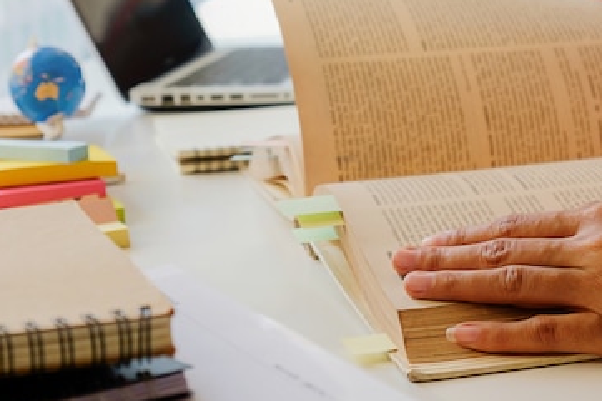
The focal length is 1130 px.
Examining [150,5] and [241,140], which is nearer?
[241,140]

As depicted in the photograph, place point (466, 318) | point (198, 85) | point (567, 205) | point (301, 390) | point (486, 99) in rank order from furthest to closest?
point (198, 85)
point (486, 99)
point (567, 205)
point (466, 318)
point (301, 390)

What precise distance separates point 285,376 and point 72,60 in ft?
1.97

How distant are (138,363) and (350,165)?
37 cm

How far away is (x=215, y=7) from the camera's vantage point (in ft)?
6.99

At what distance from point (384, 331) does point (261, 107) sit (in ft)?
2.18

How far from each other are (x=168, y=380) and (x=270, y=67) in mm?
985

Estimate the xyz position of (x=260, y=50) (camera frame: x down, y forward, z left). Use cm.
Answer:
(-21, 155, 6)

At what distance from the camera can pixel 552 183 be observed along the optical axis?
770 mm

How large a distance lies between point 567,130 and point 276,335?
42cm

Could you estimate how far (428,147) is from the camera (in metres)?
0.85

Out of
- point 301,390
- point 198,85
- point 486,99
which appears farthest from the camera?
point 198,85

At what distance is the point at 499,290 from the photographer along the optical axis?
24.3 inches

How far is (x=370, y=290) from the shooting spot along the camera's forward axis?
0.65m

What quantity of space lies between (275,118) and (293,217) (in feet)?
1.37

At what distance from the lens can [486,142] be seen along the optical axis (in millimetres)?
858

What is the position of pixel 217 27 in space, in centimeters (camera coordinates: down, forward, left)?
(-29, 188, 14)

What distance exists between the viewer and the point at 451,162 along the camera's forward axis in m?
0.85

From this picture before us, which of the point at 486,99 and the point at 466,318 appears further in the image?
the point at 486,99

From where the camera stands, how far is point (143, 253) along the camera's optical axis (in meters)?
0.79

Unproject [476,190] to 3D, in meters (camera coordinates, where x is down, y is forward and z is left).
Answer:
(-0.01, 0.76, -0.12)

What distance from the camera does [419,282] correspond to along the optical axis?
0.62 m
